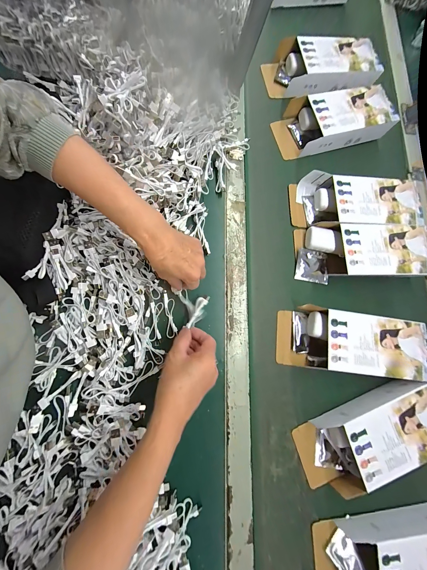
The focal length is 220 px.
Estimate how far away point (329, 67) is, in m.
0.473
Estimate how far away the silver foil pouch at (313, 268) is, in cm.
44.1
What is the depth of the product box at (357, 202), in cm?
44.6
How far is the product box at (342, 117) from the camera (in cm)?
47.3
